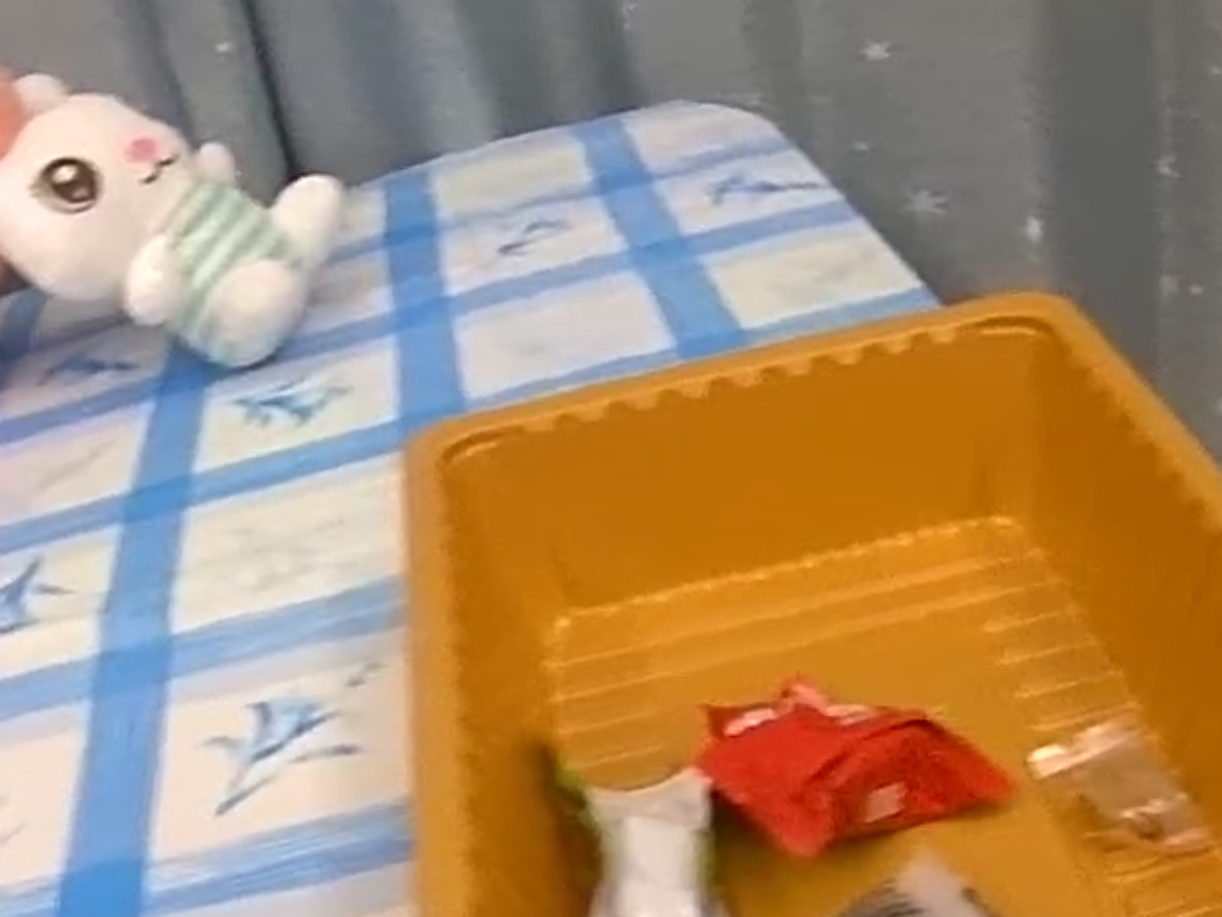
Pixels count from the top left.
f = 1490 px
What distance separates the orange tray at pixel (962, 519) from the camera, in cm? 45.7 centimetres
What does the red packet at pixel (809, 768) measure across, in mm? 34 millimetres
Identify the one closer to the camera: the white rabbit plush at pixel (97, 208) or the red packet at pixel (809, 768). the red packet
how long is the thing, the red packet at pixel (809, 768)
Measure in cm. 6.0 centimetres
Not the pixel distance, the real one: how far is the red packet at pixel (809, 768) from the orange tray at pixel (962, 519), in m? 0.147 metres
